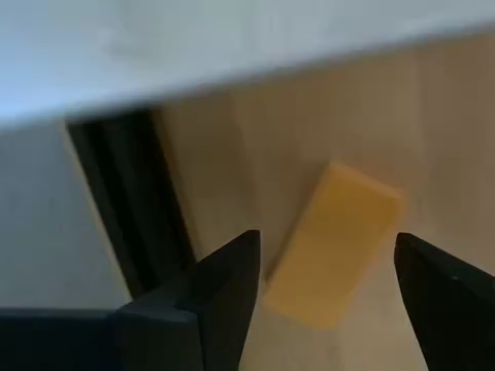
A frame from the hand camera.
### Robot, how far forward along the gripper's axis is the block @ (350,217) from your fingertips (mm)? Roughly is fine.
21

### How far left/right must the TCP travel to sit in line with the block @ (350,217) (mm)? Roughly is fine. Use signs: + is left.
-9

